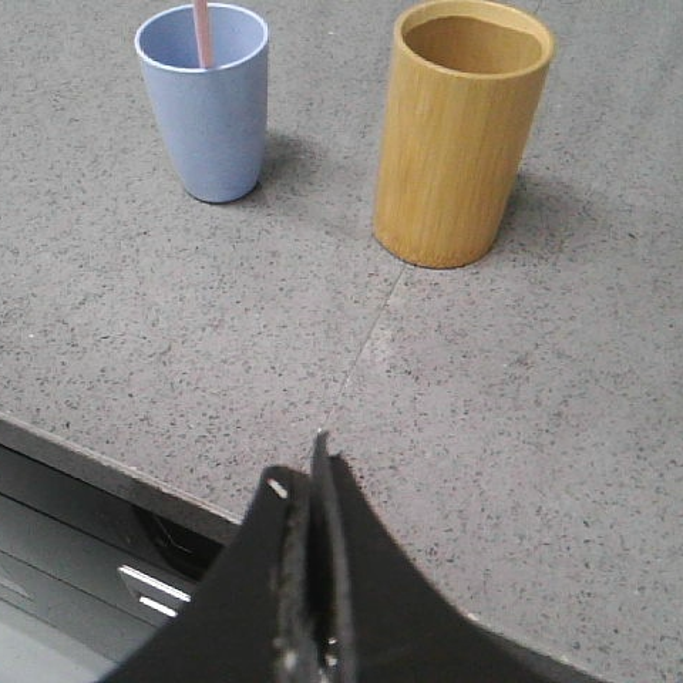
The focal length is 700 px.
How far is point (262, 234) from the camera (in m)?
0.460
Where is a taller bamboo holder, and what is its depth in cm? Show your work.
Pixel: (471, 60)
Edges: (385, 126), (525, 141)
Span in the image = √((525 - 385)² + (141 - 126)²) = 141 px
True span ≈ 7.5 cm
Distance from the camera = focal length · true span / span in the image = 700 · 7.5 / 141 = 37.2 cm
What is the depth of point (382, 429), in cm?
36.4
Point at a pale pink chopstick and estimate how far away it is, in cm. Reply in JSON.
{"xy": [202, 56], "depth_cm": 39.7}
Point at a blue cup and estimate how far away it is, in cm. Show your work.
Pixel: (208, 110)
Edges: (151, 103), (266, 103)
Span in the image = 266 - 151 = 115 px
True span ≈ 6.9 cm
Distance from the camera = focal length · true span / span in the image = 700 · 6.9 / 115 = 42.0 cm
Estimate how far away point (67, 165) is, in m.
0.507
